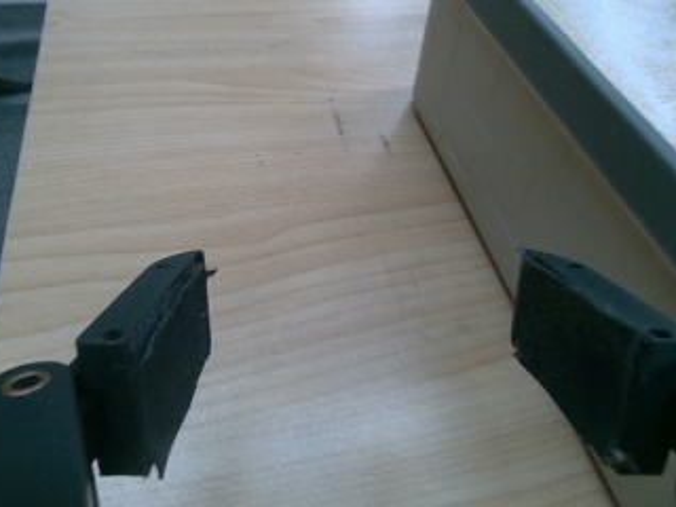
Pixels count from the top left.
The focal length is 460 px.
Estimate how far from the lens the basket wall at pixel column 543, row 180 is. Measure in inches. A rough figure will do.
6
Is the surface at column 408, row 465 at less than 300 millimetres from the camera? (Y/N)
Y
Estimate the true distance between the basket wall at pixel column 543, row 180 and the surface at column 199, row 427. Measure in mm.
133
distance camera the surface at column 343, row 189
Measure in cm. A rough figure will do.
21
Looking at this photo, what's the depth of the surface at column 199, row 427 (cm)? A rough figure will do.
14
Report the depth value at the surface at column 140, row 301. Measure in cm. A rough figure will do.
7
